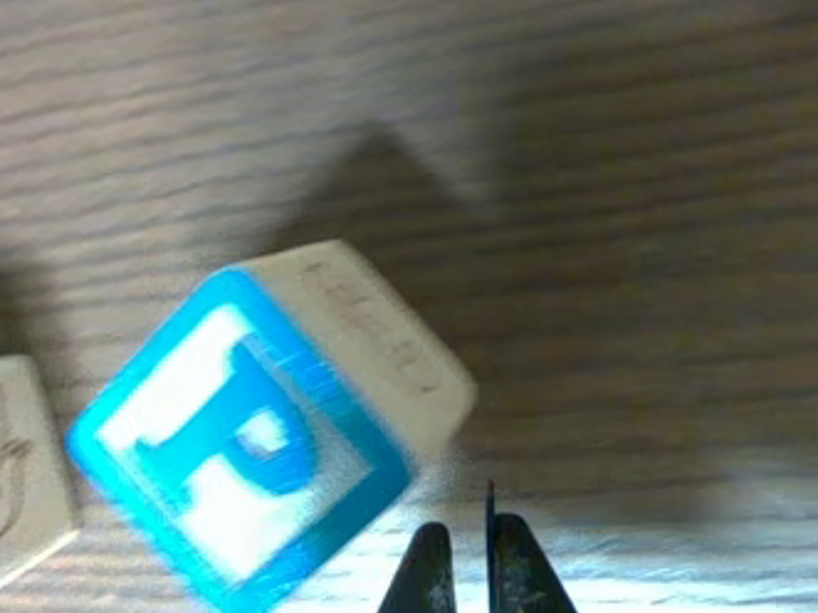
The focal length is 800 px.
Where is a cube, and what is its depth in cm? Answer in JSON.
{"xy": [253, 438], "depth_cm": 8.1}
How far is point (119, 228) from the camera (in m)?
0.116
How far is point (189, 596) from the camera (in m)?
0.123
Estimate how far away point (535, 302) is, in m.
0.104
